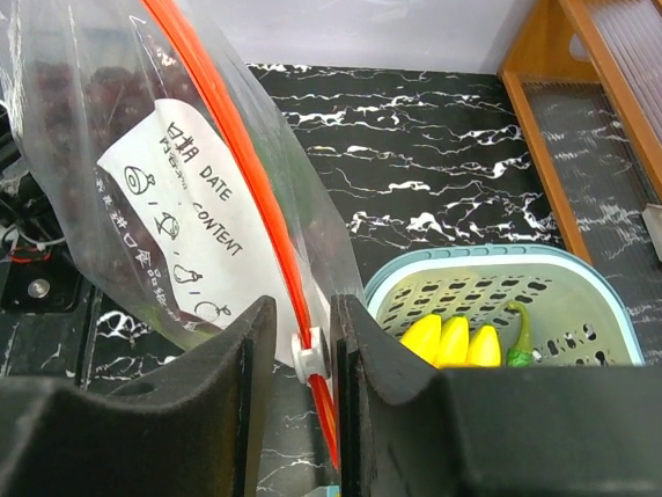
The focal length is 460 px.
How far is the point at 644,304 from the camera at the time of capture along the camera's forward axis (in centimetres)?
52.7

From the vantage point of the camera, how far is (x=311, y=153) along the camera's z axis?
574 mm

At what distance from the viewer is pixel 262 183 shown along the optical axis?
0.404ft

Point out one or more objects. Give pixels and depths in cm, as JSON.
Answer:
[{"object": "teal basket", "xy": [500, 254], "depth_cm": 33.2}]

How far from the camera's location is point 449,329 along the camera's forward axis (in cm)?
39.1

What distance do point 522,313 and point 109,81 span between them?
0.351m

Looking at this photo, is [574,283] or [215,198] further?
[574,283]

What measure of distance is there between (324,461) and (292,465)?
0.030 metres

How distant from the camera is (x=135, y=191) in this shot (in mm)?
149

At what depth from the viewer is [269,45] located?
63.9cm

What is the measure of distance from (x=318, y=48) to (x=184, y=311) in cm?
56.8

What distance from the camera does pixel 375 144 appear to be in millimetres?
592

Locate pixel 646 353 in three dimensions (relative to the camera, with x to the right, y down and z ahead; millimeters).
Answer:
(348, 116, 498)

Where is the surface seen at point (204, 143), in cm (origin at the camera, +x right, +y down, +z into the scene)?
(-3.9, -3.2, 13.9)

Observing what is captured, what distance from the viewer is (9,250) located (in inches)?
18.40

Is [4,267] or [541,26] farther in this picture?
[541,26]

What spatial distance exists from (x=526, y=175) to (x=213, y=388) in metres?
0.604

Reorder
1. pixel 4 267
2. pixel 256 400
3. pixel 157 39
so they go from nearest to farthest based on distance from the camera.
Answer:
pixel 256 400, pixel 157 39, pixel 4 267
